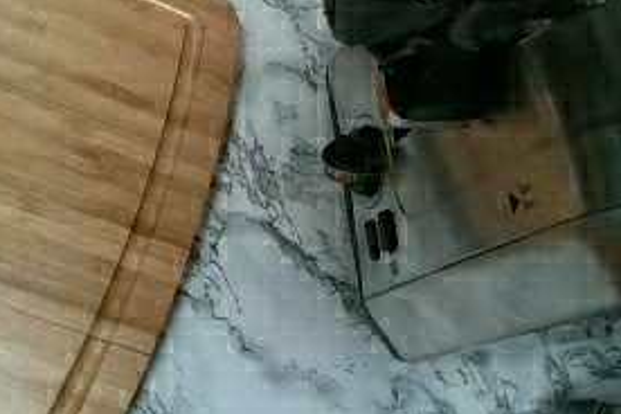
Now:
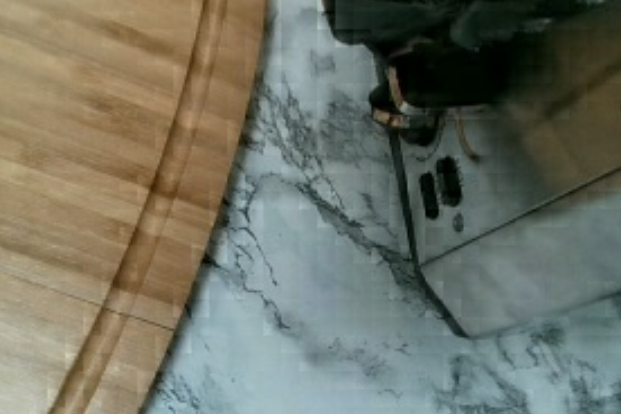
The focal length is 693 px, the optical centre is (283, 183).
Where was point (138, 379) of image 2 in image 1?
[119, 398]
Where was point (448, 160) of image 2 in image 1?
[388, 212]
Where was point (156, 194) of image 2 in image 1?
[136, 234]
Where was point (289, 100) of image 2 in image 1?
[255, 145]
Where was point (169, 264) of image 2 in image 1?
[147, 297]
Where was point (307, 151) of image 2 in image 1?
[270, 192]
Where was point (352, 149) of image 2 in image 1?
[310, 191]
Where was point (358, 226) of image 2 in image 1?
[314, 259]
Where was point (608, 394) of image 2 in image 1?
[527, 409]
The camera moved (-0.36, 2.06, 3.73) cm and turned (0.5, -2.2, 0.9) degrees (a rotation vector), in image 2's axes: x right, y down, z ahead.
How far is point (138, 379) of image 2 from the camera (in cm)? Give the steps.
Same point in image 1: (119, 398)
Lens distortion: small
Without the rotation = (119, 398) rotated by (-0.5, 2.2, -0.9) degrees = (150, 405)
Shift in y = 405 - 379 = 26 px
Pixels from centre = 405 - 183 = 222 px
Depth = (focal length · move down - pixels from centre · move ahead) / shift = (693 · 2.06 - 222 · 3.73) / 26 = (1427.58 - 828.06) / 26 = 599.52 / 26 = 23.1 cm
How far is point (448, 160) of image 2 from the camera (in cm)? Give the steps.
Same point in image 1: (388, 212)
Lens distortion: small
Without the rotation = (388, 212) rotated by (-0.5, 2.2, -0.9) degrees = (416, 216)
Shift in y = 216 - 160 = 56 px
Pixels from centre = 216 - 183 = 33 px
Depth = (focal length · move down - pixels from centre · move ahead) / shift = (693 · 2.06 - 33 · 3.73) / 56 = (1427.58 - 123.09) / 56 = 1304.49 / 56 = 23.3 cm
